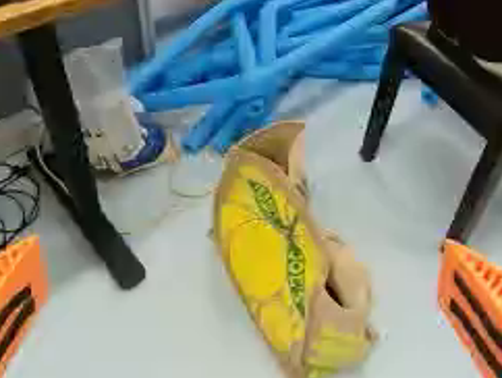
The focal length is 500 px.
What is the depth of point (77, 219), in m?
1.279
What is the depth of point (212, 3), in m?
1.759
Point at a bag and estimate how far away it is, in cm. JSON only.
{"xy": [287, 273], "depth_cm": 101.0}
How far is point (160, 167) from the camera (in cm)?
147.6
